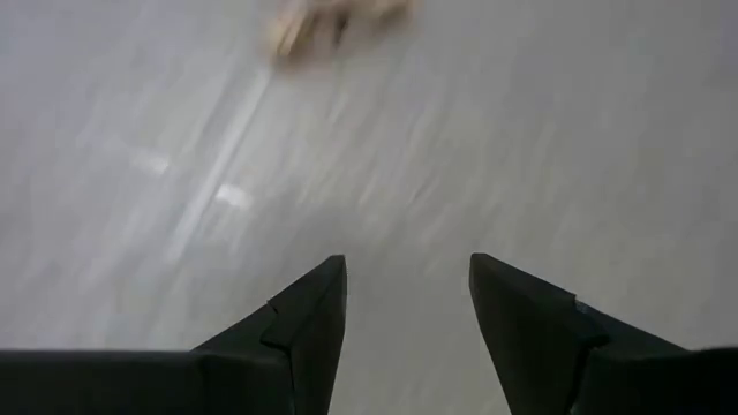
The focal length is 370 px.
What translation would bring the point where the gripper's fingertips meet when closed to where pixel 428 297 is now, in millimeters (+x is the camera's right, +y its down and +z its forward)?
(20, 27, 88)

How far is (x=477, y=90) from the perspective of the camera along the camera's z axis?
0.209 meters

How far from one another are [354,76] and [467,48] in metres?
0.068

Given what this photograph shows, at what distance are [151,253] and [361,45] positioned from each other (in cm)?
14.3

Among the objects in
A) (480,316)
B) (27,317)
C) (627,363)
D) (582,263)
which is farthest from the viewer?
(582,263)

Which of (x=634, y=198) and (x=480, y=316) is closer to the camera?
(x=480, y=316)

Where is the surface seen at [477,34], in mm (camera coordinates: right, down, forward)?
(60, -100, 210)

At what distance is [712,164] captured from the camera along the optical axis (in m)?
0.250

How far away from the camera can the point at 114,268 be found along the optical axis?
163 mm

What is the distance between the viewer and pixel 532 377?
0.235 feet

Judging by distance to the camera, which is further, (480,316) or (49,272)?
(49,272)

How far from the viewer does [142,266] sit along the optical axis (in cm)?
16.5

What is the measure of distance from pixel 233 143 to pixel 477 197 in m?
0.130

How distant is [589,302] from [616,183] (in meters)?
0.075

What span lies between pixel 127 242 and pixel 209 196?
40 mm

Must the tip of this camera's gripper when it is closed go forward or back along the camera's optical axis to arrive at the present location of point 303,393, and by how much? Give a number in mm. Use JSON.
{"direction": "back", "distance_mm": 42}

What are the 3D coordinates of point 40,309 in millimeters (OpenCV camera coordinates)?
(-139, 41, 155)

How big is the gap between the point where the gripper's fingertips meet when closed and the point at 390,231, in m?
0.085

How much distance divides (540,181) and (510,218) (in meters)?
0.030

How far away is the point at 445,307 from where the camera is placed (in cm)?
20.0

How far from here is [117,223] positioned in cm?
16.3

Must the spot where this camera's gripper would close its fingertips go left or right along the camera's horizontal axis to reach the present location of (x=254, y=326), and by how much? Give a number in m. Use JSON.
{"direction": "left", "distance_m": 0.030}

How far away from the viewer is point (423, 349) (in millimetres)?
196

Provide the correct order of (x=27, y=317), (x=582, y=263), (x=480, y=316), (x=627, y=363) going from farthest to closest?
(x=582, y=263)
(x=27, y=317)
(x=480, y=316)
(x=627, y=363)

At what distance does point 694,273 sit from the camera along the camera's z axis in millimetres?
243

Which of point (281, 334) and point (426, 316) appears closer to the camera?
point (281, 334)

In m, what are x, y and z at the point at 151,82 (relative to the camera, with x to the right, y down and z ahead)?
(-0.100, -0.059, 0.169)
